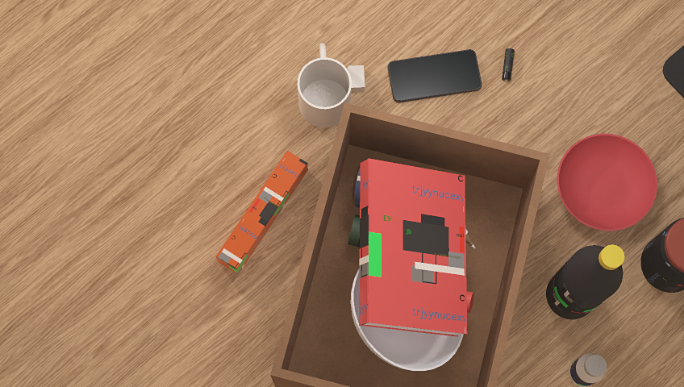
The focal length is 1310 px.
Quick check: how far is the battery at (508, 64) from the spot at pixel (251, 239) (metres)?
0.49 meters
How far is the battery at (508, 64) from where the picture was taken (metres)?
2.05 meters
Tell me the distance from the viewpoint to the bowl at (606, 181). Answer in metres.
2.02 meters
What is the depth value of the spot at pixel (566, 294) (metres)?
1.85 meters
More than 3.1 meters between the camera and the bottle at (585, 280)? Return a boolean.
False
